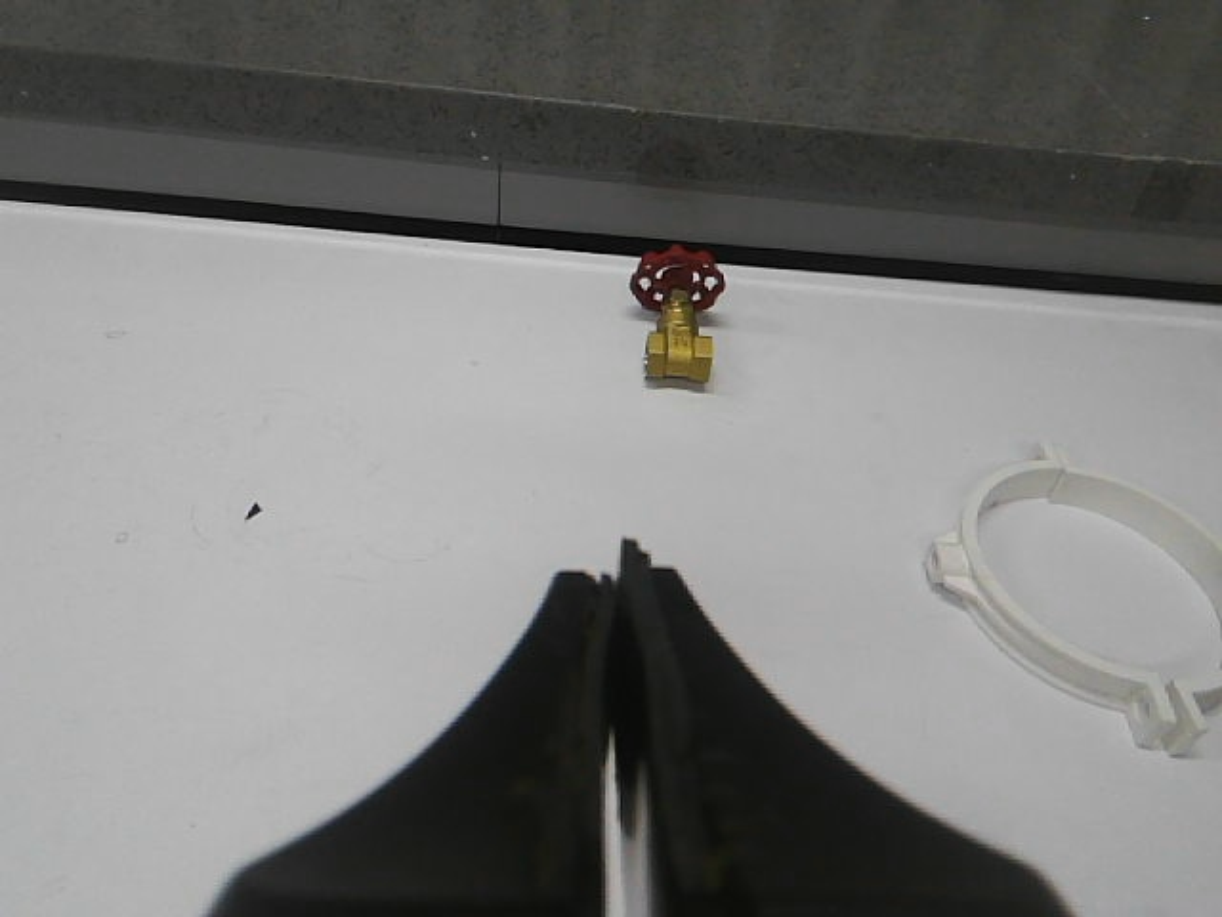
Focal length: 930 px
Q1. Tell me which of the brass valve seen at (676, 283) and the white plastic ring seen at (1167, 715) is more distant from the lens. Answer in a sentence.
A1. Of the brass valve seen at (676, 283) and the white plastic ring seen at (1167, 715), the one farther from the camera is the brass valve.

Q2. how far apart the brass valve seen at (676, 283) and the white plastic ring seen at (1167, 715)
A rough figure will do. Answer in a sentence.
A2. In the real scene, the brass valve seen at (676, 283) and the white plastic ring seen at (1167, 715) are separated by 0.30 m, point to point.

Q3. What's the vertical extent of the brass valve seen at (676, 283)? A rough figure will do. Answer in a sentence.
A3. The brass valve seen at (676, 283) rises 0.04 m from the table.

